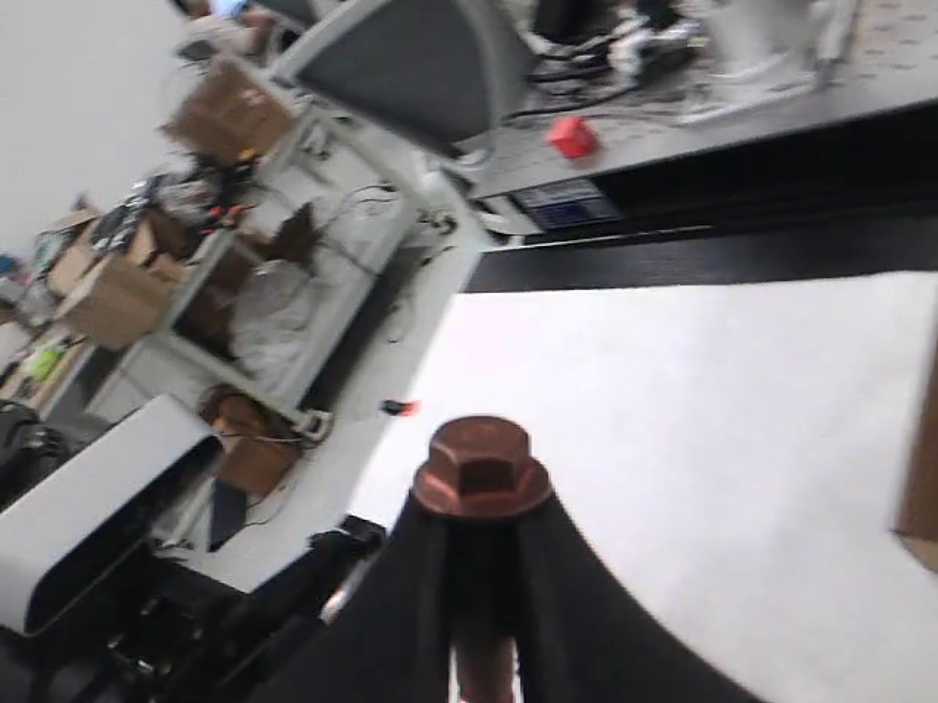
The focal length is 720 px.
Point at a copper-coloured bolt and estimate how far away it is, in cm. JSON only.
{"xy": [479, 472], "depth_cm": 9.6}
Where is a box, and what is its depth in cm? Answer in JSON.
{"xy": [119, 300], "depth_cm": 212.9}
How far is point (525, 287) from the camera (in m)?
0.65
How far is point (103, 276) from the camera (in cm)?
209.6
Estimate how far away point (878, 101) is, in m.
0.46
